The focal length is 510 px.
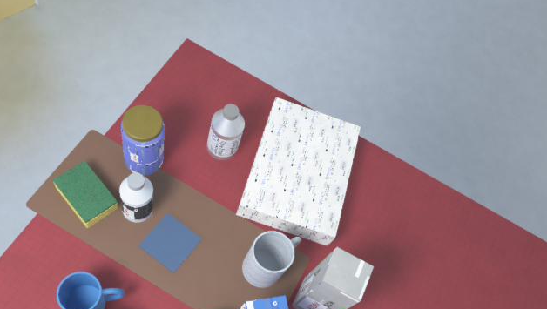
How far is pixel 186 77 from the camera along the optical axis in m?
1.19

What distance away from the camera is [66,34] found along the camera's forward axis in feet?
6.59

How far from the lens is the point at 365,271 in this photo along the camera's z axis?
836 mm

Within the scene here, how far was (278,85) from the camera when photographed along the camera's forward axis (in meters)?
2.11

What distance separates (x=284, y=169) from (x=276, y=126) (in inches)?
4.05

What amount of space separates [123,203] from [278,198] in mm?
303

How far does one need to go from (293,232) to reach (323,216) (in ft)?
0.24

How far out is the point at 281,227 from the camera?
1048 millimetres

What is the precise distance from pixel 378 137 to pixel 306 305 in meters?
1.25

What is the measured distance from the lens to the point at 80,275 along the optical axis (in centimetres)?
86.3

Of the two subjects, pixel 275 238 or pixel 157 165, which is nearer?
pixel 275 238

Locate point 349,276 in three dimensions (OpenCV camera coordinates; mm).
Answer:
(123, 197, 826)

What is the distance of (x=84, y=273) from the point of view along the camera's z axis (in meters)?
0.85

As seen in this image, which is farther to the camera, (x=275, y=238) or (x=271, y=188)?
(x=271, y=188)

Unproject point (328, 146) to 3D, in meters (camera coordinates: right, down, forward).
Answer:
(0.120, -0.017, 1.115)

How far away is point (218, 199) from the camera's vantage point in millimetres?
1065

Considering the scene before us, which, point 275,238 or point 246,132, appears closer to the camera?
point 275,238
